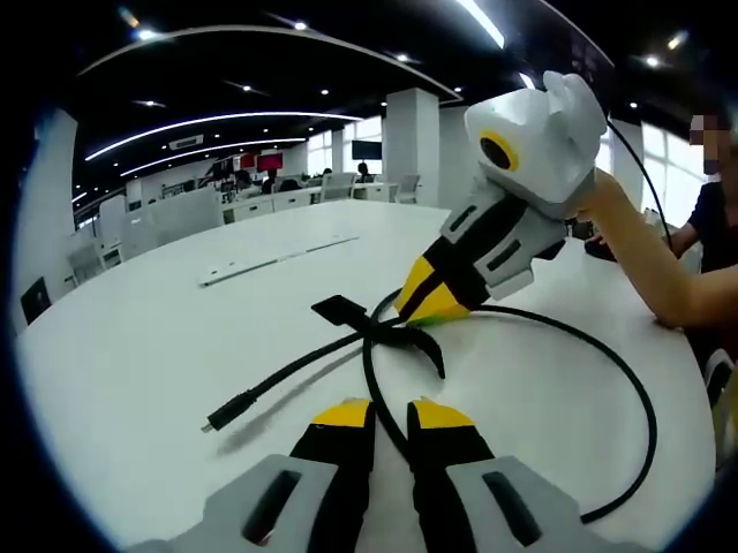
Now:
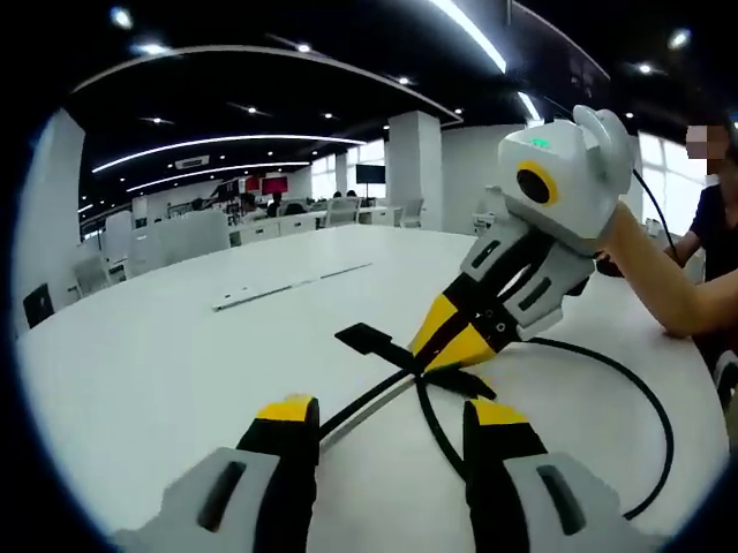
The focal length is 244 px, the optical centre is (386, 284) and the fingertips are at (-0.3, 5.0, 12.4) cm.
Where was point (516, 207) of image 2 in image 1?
[490, 173]
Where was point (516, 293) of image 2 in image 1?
[486, 254]
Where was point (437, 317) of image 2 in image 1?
[417, 276]
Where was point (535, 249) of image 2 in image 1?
[509, 213]
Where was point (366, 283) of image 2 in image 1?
[349, 256]
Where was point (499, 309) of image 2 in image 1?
[470, 269]
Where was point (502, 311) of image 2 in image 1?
[472, 271]
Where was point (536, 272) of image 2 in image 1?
[507, 235]
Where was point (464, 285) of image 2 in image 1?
[441, 247]
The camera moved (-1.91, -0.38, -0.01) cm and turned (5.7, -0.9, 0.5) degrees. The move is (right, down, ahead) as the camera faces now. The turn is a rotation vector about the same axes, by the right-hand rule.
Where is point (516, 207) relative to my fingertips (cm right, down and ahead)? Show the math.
In image 1: (490, 173)
Lens distortion: too large to triangulate
Estimated depth: about 14.2 cm
Right of the camera: about 8.7 cm
Down from the camera: about -5.2 cm
Offset = (right, down, depth) - fingertips = (8.7, -5.2, 14.2) - (-0.3, 5.0, 12.4) = (9.0, -10.2, 1.8) cm
Is that point where the fingertips would close? no
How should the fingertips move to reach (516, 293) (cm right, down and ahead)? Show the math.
In image 1: (486, 254)
Lens distortion: too large to triangulate
Estimated depth: about 14.4 cm
Right of the camera: about 8.5 cm
Down from the camera: about 0.5 cm
Offset = (right, down, depth) - fingertips = (8.5, 0.5, 14.4) - (-0.3, 5.0, 12.4) = (8.8, -4.5, 2.0) cm
Is that point where the fingertips would close? no
